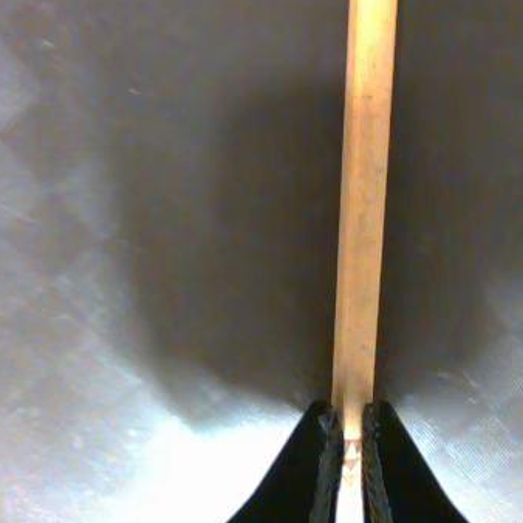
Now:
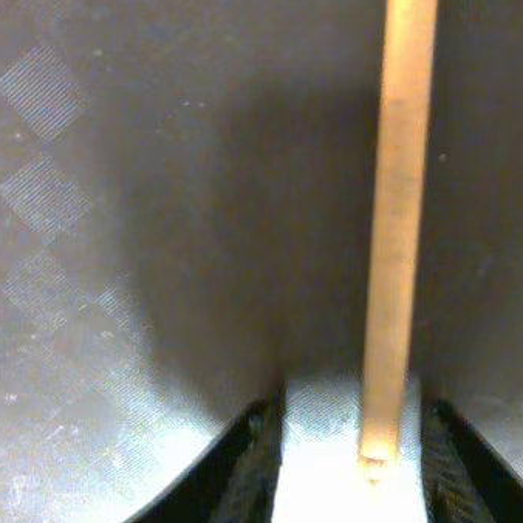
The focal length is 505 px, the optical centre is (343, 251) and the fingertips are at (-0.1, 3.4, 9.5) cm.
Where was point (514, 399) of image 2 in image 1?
[459, 373]
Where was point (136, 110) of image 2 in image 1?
[89, 99]
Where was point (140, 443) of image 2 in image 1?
[99, 424]
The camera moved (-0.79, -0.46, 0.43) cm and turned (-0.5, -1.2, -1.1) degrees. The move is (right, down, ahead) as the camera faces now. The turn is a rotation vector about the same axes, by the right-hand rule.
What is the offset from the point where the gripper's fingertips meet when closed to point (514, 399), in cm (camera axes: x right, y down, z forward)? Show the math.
Same point in image 1: (459, 373)
Lens distortion: small
With the camera's turn undone = (459, 373) rotated by (0.5, 1.2, 1.1) degrees = (468, 371)
Parallax in x = 468 − 514 = -46 px
Pixels from centre = 468 − 343 = 125 px
Depth = (focal length × move right − pixels from centre × move ahead) ÷ parallax = (505 × (-0.79) − 125 × 0.43) ÷ (-46) = (-398.95 − 53.75) ÷ (-46) = -452.7 ÷ (-46) = 9.8 cm
Right of the camera = (x − centre x) × depth ÷ focal length = (514 − 343) × 9.8 ÷ 505 = 3.3 cm
Down from the camera = (y − centre y) × depth ÷ focal length = (399 − 251) × 9.8 ÷ 505 = 2.9 cm
Offset = (right, down, depth) − fingertips = (3.3, 2.9, 9.8) − (-0.1, 3.4, 9.5) = (3.4, -0.5, 0.3) cm
Between the fingers? maybe
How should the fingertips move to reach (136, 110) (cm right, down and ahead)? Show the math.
Same point in image 1: (89, 99)
Lens distortion: small
With the camera's turn undone = (89, 99) rotated by (0.5, 1.2, 1.1) degrees = (104, 91)
Parallax in x = 104 − 136 = -32 px
Pixels from centre = 104 − 343 = -239 px
Depth = (focal length × move right − pixels from centre × move ahead) ÷ parallax = (505 × (-0.79) − (-239) × 0.43) ÷ (-32) = (-398.95 − (-102.77)) ÷ (-32) = -296.18 ÷ (-32) = 9.3 cm
Right of the camera = (x − centre x) × depth ÷ focal length = (136 − 343) × 9.3 ÷ 505 = -3.8 cm
Down from the camera = (y − centre y) × depth ÷ focal length = (110 − 251) × 9.3 ÷ 505 = -2.6 cm
Offset = (right, down, depth) − fingertips = (-3.8, -2.6, 9.3) − (-0.1, 3.4, 9.5) = (-3.7, -6.0, -0.2) cm
Between the fingers? no
